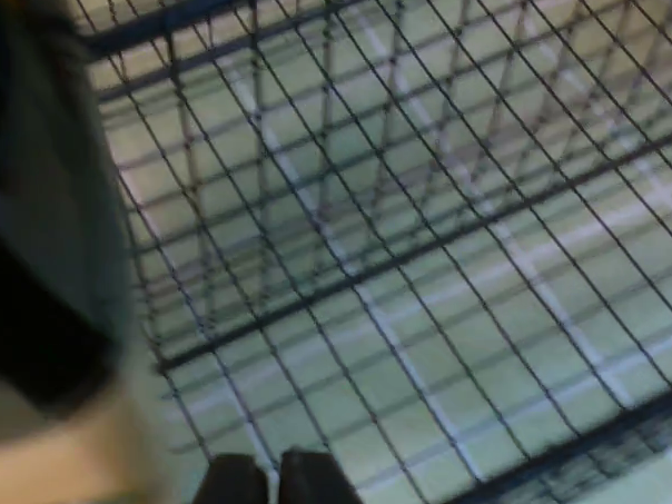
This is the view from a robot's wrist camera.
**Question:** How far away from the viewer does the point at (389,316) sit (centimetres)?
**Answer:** 29.1 cm or so.

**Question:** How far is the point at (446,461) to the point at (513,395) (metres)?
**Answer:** I'd say 0.027 m.

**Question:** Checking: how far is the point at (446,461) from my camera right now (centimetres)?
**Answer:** 27.2 cm, roughly.

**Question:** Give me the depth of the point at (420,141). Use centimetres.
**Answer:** That's 32.2 cm.

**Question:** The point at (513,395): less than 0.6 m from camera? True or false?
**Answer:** True.

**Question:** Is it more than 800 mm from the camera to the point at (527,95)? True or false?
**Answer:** False.

